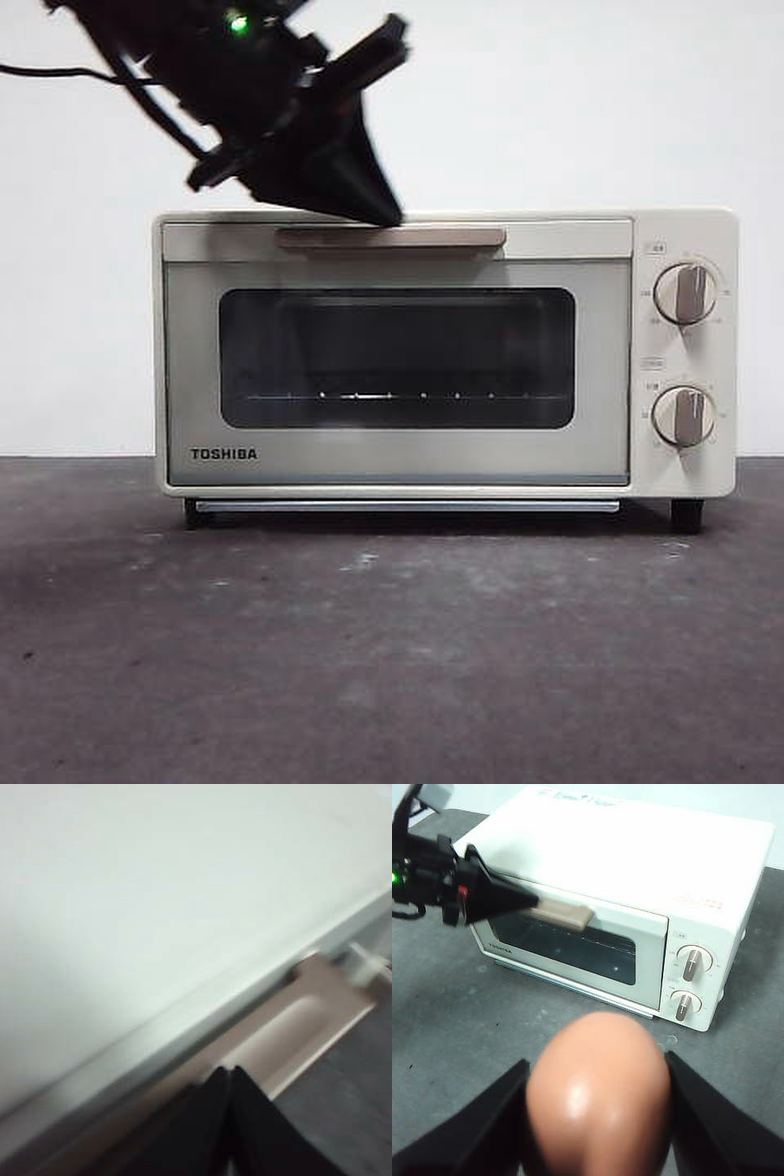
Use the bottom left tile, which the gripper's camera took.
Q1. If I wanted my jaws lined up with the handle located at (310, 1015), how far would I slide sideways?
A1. Right 22 millimetres

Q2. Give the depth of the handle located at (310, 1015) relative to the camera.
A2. 143 millimetres

